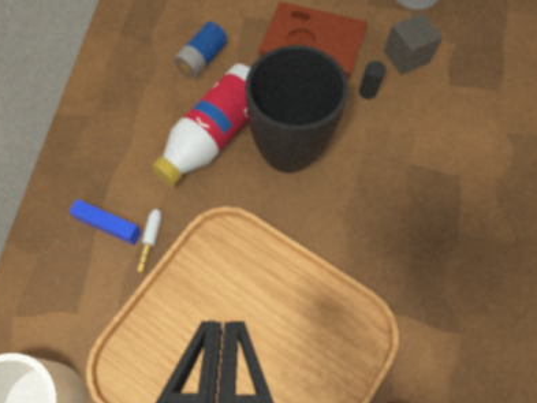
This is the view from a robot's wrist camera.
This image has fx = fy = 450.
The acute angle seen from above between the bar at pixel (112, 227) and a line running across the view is 24°.
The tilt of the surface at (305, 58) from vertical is 1°.
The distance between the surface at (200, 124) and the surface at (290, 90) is 9.8 cm.
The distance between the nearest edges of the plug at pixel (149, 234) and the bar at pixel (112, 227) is 0.5 cm.
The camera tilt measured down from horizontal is 66°.
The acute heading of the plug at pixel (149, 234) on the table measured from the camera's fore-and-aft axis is 7°.
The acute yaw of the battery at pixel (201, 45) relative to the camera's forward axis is 32°.
